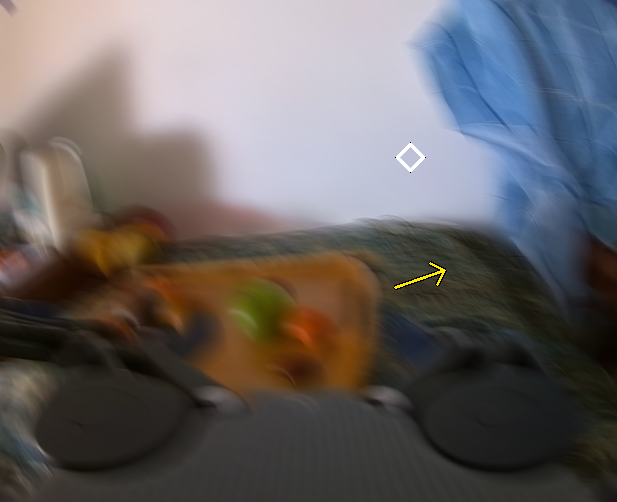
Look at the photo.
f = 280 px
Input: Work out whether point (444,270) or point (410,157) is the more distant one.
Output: point (410,157)
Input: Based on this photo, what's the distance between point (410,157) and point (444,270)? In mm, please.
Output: 316 mm
